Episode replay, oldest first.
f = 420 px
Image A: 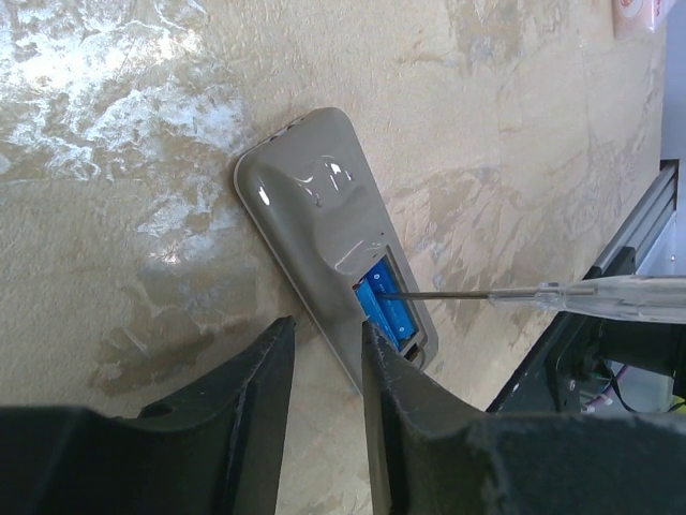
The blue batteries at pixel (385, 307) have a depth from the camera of 17.5cm.
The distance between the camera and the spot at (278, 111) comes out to 14.9cm.
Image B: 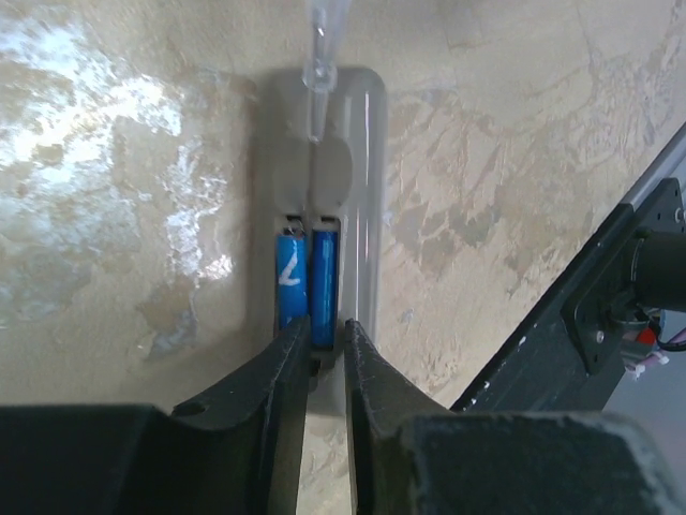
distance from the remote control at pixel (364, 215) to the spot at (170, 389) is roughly 9.9cm
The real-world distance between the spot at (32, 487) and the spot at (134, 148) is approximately 13.7cm.
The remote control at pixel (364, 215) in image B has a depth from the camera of 14.2cm.
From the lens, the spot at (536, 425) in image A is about 3.3cm away.
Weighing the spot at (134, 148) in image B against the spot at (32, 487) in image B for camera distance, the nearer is the spot at (32, 487) in image B.
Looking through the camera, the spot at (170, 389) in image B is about 15.8cm away.
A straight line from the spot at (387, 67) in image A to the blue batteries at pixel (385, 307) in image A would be 10.3cm long.
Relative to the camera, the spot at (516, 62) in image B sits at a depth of 25.5cm.
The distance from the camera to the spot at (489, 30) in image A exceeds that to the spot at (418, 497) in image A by 17.4cm.
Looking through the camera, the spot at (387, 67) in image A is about 18.1cm away.
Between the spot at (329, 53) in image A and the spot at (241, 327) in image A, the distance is 10.9cm.
